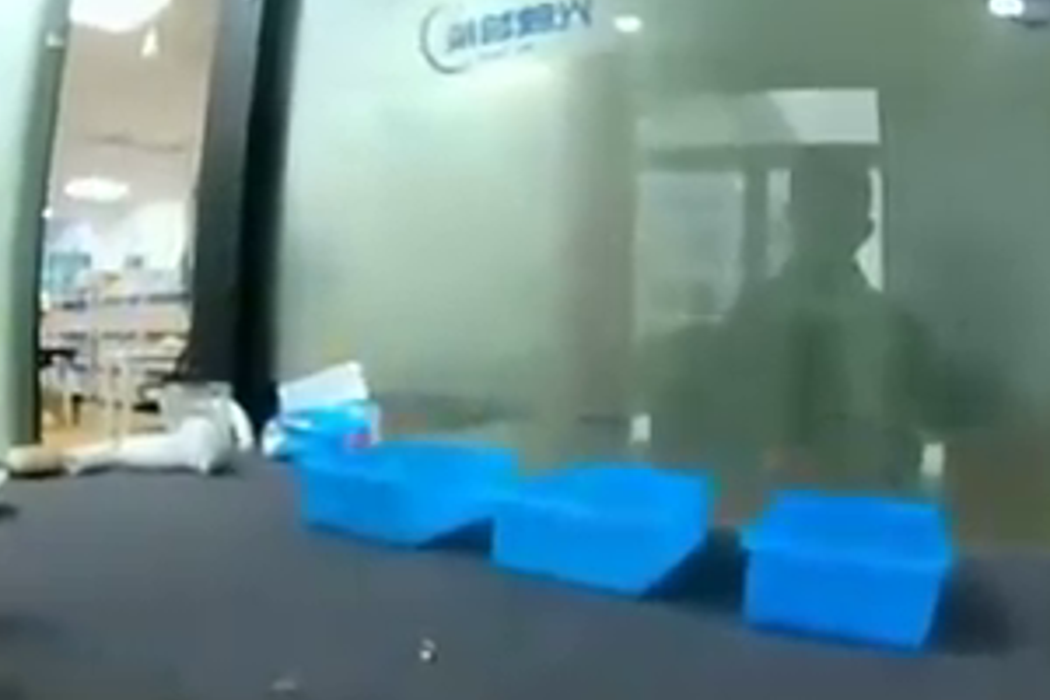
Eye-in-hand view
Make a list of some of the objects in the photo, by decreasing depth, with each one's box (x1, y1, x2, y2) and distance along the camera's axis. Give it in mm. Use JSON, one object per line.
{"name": "blue plastic bin", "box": [301, 441, 518, 546], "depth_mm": 528}
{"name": "blue plastic bin", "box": [494, 466, 714, 595], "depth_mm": 435}
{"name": "blue plastic bin", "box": [742, 494, 956, 651], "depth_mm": 350}

